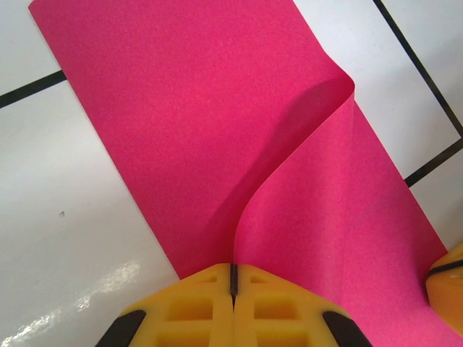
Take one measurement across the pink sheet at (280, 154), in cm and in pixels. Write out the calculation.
Actual span ≈ 9.4 cm
Edges: (150, 226), (360, 111)
Span in pixels = √((360 − 150)² + (226 − 111)²) = 239 px
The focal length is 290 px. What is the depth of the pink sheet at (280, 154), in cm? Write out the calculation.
Depth = focal length × actual span ÷ span in pixels = 290 × 9.4 ÷ 239 = 11.4 cm
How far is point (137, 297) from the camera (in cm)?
9.2
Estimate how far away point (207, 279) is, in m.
0.080
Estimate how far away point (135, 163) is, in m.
0.098
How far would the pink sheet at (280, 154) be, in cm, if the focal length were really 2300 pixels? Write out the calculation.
Depth = focal length × actual span ÷ span in pixels = 2300 × 9.4 ÷ 239 = 90.5 cm
